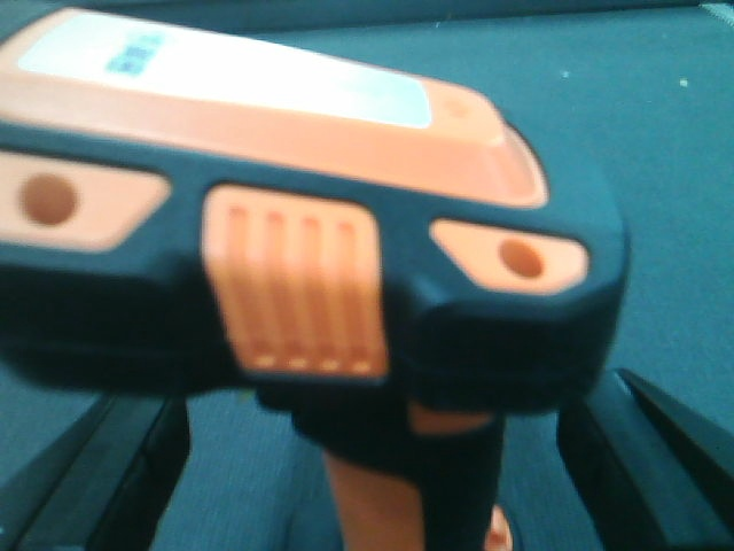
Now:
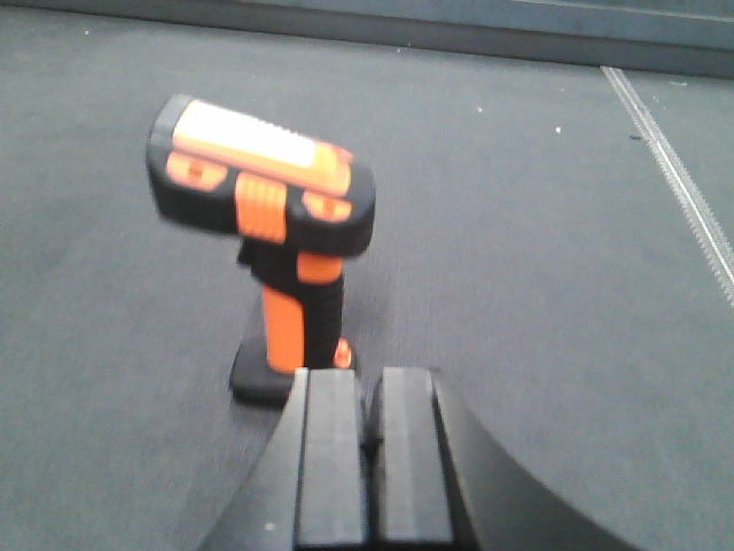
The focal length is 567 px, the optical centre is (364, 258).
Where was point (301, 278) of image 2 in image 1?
[418, 431]
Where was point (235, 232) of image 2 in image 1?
[228, 375]
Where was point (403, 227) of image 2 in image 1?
hidden
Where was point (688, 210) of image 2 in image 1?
out of view
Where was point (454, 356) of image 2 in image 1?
hidden
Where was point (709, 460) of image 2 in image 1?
out of view
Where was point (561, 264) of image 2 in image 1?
out of view
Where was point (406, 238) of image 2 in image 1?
hidden
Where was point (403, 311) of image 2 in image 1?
hidden
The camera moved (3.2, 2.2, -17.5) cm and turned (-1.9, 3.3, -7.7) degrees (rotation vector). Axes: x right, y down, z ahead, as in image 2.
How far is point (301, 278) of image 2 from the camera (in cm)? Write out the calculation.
In image 1: (418, 431)
Lens distortion: small
Corrected for the turn = (418, 431) rotated by (1.9, -3.3, 7.7) degrees = (363, 414)
Disparity in y = 414 - 278 = 136 px
Pixels from centre = 414 - 258 = 156 px
Depth = (focal length * move down - pixels from centre * move ahead) / disparity = (567 * 2.2 - 156 * (-17.5)) / 136 = (1247.4 - (-2730)) / 136 = 3977.4 / 136 = 29.2 cm
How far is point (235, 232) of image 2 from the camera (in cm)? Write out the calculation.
In image 1: (228, 375)
Lens distortion: small
Corrected for the turn = (228, 375) rotated by (1.9, -3.3, 7.7) degrees = (180, 336)
Disparity in y = 336 - 232 = 104 px
Pixels from centre = 336 - 258 = 78 px
Depth = (focal length * move down - pixels from centre * move ahead) / disparity = (567 * 2.2 - 78 * (-17.5)) / 104 = (1247.4 - (-1365)) / 104 = 2612.4 / 104 = 25.1 cm
